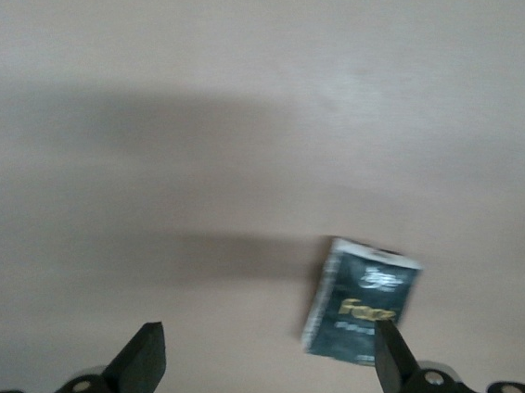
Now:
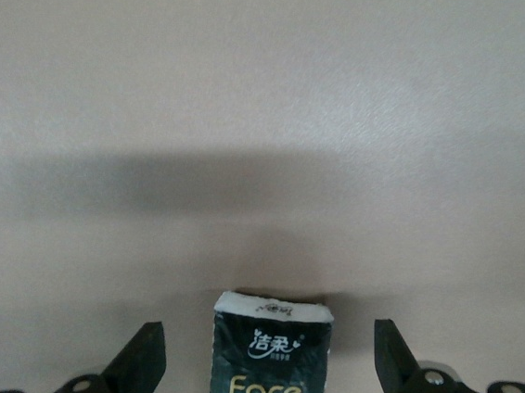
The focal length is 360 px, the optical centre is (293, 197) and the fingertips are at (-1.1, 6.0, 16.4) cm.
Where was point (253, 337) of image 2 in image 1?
[364, 273]
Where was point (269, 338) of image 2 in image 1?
[377, 275]
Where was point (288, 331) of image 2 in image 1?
[389, 271]
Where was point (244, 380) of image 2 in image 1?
[353, 302]
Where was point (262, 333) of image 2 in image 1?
[371, 270]
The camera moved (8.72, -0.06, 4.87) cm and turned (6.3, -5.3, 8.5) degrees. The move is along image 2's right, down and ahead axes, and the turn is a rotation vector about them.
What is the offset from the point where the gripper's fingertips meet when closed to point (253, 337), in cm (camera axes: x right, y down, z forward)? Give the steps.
Match in image 1: (364, 273)
Lens distortion: small
Without the rotation = (364, 273) rotated by (-6.3, 5.3, -8.5) degrees = (416, 303)
Shift in x = 416 - 253 = 163 px
Pixels from centre = 416 - 293 = 123 px
Depth = (focal length * move right - pixels from centre * move ahead) / shift = (360 * 8.72 - 123 * 4.87) / 163 = (3139.2 - 599.01) / 163 = 2540.19 / 163 = 15.6 cm
Right of the camera = (x - centre x) * depth / focal length = (253 - 293) * 15.6 / 360 = -1.7 cm
Down from the camera = (y - centre y) * depth / focal length = (337 - 197) * 15.6 / 360 = 6.1 cm
Offset = (right, down, depth) - fingertips = (-1.7, 6.1, 15.6) - (-1.1, 6.0, 16.4) = (-0.6, 0.1, -0.8) cm
Between the fingers? yes
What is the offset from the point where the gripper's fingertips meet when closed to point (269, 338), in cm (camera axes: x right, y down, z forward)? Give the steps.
Match in image 1: (377, 275)
Lens distortion: small
Without the rotation = (377, 275) rotated by (-6.3, 5.3, -8.5) degrees = (430, 304)
Shift in x = 430 - 269 = 161 px
Pixels from centre = 430 - 293 = 137 px
Depth = (focal length * move right - pixels from centre * move ahead) / shift = (360 * 8.72 - 137 * 4.87) / 161 = (3139.2 - 667.19) / 161 = 2472.01 / 161 = 15.4 cm
Right of the camera = (x - centre x) * depth / focal length = (269 - 293) * 15.4 / 360 = -1.0 cm
Down from the camera = (y - centre y) * depth / focal length = (338 - 197) * 15.4 / 360 = 6.0 cm
Offset = (right, down, depth) - fingertips = (-1.0, 6.0, 15.4) - (-1.1, 6.0, 16.4) = (0.1, 0.0, -1.0) cm
Between the fingers? yes
